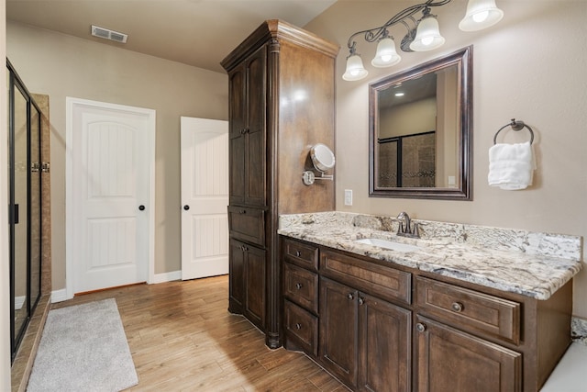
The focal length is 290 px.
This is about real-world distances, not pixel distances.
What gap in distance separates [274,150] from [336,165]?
636 mm

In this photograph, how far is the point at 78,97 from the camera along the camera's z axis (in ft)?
10.0

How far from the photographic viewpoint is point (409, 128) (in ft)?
6.37

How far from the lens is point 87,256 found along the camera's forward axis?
3.21m

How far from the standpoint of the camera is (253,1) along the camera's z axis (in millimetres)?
2457

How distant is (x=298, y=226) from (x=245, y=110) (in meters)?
1.06

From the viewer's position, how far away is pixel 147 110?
3436 millimetres

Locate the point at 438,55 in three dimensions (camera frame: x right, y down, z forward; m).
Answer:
(0.89, -0.86, 1.77)

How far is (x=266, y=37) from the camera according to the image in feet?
6.91

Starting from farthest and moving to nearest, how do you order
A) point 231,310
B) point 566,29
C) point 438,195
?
point 231,310 → point 438,195 → point 566,29

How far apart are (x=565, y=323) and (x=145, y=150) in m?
3.86

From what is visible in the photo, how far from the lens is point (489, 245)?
1.51 metres

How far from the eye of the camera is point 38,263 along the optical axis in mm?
2725

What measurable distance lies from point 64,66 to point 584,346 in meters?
4.45

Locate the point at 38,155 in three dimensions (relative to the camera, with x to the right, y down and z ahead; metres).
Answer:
(-2.43, -0.39, 2.76)

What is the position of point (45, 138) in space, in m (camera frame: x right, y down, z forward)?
(-2.46, -0.57, 2.87)

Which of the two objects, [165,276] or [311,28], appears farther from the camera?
[165,276]

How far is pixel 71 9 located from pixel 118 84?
0.81 meters

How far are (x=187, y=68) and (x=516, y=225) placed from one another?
3.79 meters

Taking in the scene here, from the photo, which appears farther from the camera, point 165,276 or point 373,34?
point 165,276

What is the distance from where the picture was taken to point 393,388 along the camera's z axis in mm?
1351

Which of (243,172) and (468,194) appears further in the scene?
(243,172)

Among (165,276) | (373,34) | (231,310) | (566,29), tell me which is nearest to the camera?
(566,29)
